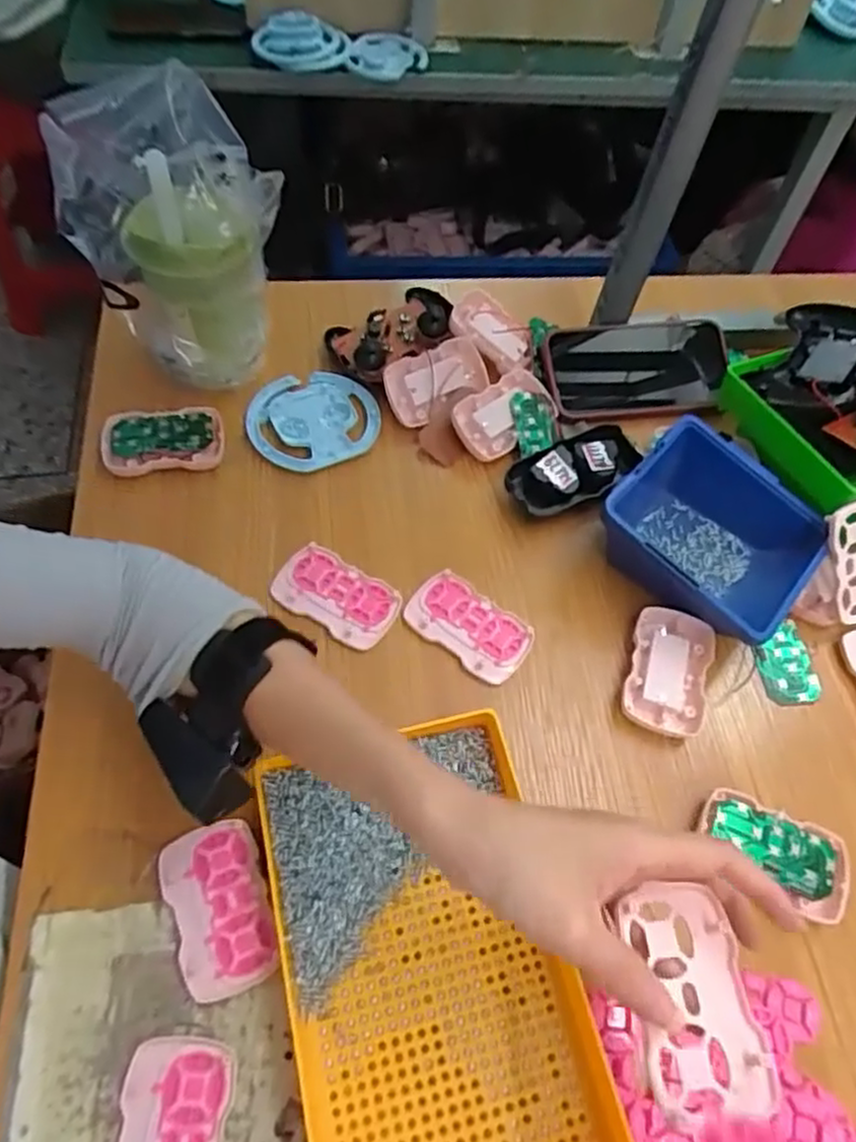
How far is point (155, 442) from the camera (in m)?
0.55
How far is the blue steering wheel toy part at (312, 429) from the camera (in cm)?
59.1
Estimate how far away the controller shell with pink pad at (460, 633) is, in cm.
50.6
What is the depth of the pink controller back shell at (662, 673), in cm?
49.3
